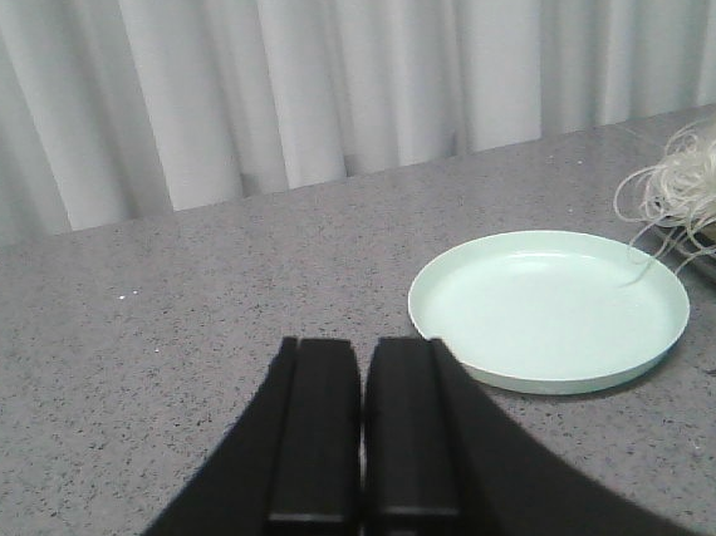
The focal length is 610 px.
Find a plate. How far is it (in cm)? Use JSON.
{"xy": [542, 310], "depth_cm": 44.0}
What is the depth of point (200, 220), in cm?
68.1
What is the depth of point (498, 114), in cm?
75.1
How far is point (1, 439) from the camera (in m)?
0.404
